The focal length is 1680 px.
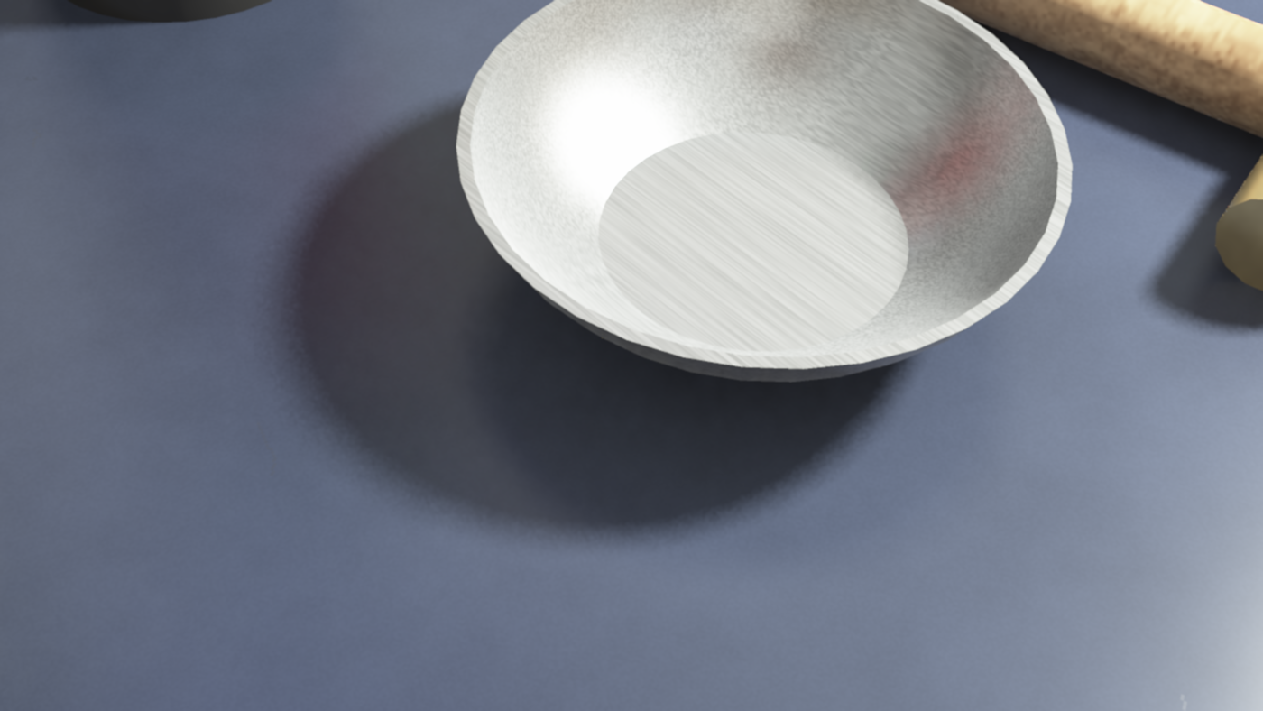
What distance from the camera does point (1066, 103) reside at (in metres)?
0.431

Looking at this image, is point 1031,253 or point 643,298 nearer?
point 1031,253

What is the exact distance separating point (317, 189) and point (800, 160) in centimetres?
11.7

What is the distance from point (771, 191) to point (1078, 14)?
0.095 m

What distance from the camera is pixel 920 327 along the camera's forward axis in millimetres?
358

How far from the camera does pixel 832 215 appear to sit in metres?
0.396

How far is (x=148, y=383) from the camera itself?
0.363m

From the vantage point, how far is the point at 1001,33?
44.9cm

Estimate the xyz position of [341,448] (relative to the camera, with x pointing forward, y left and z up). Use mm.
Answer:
(352, 61, -20)

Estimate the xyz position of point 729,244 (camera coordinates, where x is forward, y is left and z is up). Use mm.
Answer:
(389, -23, 26)

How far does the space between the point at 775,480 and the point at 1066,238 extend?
4.07 inches

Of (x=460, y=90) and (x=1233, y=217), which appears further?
(x=460, y=90)

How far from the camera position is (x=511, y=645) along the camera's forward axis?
322 mm

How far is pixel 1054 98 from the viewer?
0.432m

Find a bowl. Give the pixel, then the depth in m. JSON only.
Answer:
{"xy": [765, 177], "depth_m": 0.404}

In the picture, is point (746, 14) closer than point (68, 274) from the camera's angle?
No

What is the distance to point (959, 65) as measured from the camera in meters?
0.398
